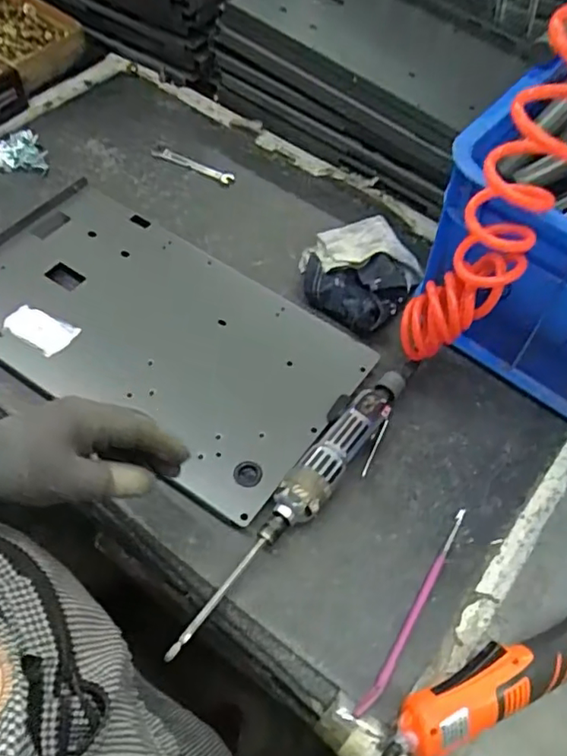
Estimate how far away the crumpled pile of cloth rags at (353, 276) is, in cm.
63.1
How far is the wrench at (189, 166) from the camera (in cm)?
68.8
